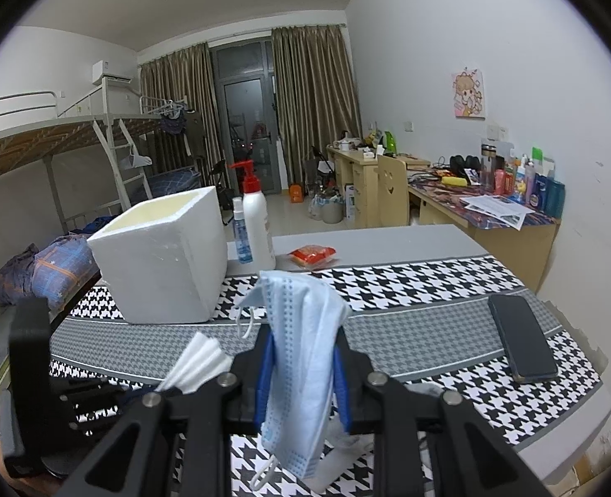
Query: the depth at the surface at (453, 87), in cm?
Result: Around 117.1 cm.
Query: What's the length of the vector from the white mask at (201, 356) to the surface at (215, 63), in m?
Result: Close to 4.355 m.
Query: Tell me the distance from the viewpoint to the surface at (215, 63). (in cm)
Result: That's 304.0 cm.
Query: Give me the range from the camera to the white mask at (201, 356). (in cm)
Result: Maybe 20.4 cm.
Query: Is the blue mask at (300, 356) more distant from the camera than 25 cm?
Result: no
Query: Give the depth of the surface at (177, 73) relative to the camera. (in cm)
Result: About 289.6 cm.
